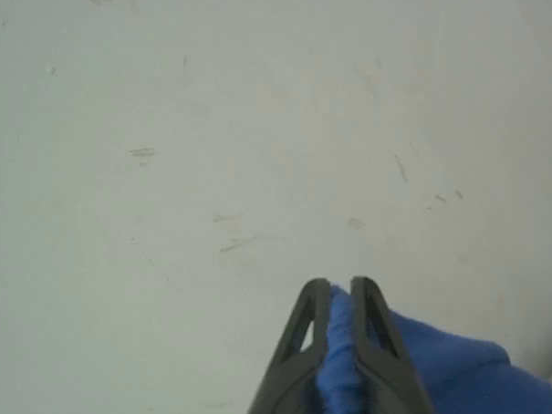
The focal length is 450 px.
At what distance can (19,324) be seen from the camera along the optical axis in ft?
1.033

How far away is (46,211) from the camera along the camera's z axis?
0.300 meters

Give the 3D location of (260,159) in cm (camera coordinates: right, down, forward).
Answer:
(-1.0, -3.3, 31.9)

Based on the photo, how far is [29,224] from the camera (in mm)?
301

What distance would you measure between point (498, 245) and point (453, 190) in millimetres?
89

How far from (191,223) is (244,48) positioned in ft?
0.398

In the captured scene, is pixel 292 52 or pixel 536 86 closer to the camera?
pixel 292 52

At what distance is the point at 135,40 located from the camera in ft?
0.948

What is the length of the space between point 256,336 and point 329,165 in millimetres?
149

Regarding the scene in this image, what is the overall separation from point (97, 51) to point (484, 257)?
356mm

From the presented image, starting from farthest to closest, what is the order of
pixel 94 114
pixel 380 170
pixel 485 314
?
pixel 485 314 → pixel 380 170 → pixel 94 114

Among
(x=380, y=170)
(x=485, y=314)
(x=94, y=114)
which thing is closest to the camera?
(x=94, y=114)

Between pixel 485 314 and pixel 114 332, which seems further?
pixel 485 314

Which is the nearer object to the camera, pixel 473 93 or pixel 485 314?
pixel 473 93

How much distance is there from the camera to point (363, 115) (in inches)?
12.88

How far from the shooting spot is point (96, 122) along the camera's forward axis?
0.293m

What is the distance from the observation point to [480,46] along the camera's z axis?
334 millimetres

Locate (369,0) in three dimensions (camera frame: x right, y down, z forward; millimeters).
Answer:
(65, -143, 306)

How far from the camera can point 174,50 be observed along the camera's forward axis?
0.292m

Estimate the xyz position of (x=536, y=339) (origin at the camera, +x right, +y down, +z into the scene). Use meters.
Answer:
(0.301, 0.155, 0.472)

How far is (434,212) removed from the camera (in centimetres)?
37.2

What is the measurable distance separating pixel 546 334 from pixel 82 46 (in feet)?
1.722

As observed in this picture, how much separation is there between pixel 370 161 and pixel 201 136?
12.6 centimetres
